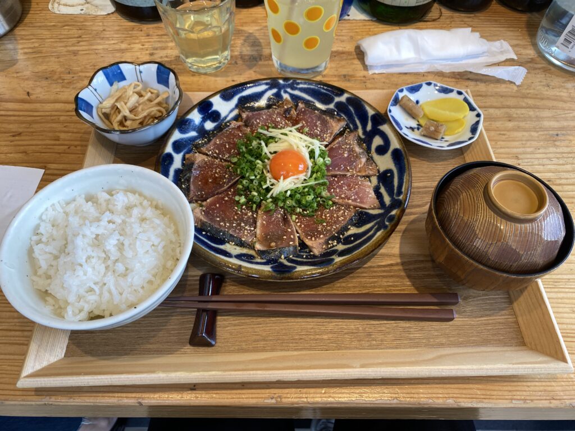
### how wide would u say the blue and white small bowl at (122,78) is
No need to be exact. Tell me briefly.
Somewhere near 10 cm.

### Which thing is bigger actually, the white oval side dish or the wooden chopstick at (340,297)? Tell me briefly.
the wooden chopstick

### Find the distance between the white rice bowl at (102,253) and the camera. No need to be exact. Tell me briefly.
The depth is 37 cm.

